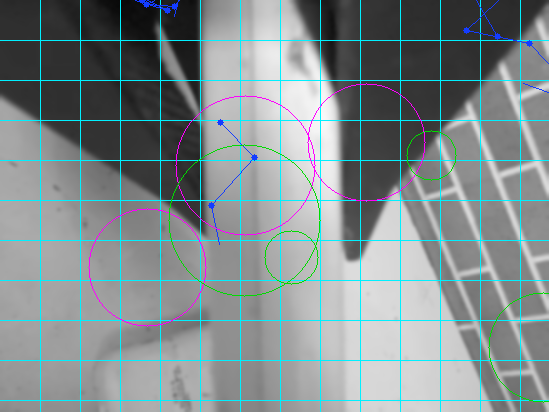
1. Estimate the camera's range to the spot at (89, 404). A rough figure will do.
In camera coordinates, the spot at (89, 404) has a depth of 25cm.
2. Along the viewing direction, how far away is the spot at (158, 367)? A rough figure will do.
The distance from the camera to the spot at (158, 367) is 26cm.
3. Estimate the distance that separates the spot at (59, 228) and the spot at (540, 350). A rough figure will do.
The segment joining the spot at (59, 228) and the spot at (540, 350) has a length of 52cm.
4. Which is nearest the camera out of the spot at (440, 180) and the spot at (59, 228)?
In this photo, of the spot at (440, 180) and the spot at (59, 228), the one closer to the camera is the spot at (59, 228).
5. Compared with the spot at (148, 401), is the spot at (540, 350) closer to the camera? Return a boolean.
false
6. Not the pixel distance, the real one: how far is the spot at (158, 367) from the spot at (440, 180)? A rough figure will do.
From the spot at (158, 367) to the spot at (440, 180) it is 39cm.
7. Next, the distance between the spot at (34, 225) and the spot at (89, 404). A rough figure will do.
The straight-line distance between the spot at (34, 225) and the spot at (89, 404) is 8cm.
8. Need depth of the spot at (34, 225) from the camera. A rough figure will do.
The scene depth at the spot at (34, 225) is 25cm.
